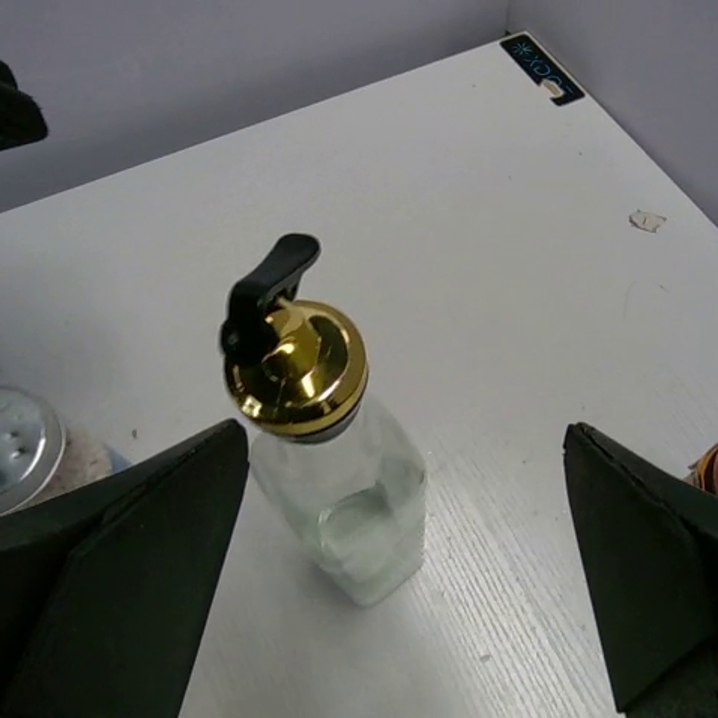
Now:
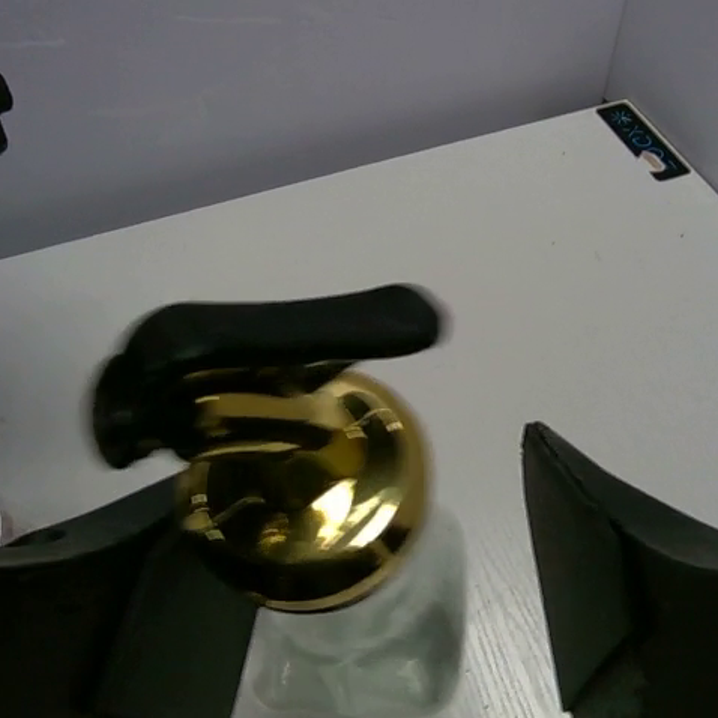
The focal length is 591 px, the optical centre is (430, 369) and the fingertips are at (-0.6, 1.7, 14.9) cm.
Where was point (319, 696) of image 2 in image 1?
[311, 546]
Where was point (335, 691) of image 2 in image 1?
[324, 541]
